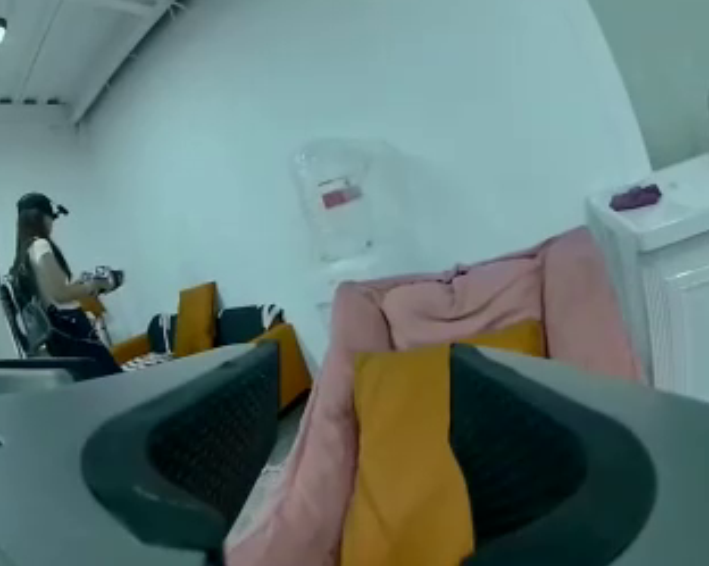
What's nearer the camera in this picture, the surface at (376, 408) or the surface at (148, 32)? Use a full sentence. Checking the surface at (376, 408) against the surface at (148, 32), the one with less depth is the surface at (376, 408).
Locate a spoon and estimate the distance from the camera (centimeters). I can't see the spoon here.
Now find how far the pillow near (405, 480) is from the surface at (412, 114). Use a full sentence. A string stretched from the surface at (412, 114) to the pillow near (405, 480) would measure 124 centimeters.
